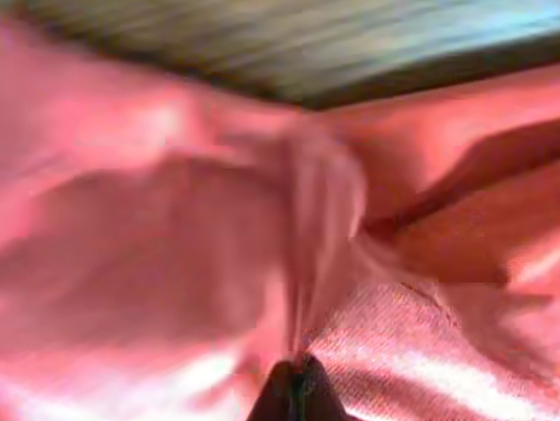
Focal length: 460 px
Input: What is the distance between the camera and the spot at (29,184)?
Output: around 116 millimeters
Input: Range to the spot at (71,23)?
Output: around 102 millimeters
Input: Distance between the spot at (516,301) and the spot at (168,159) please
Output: around 101 millimeters
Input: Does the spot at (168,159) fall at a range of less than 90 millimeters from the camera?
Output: no
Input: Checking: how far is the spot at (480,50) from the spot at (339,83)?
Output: around 34 millimeters
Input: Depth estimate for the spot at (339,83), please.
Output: around 113 millimeters
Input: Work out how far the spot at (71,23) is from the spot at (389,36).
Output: around 70 millimeters
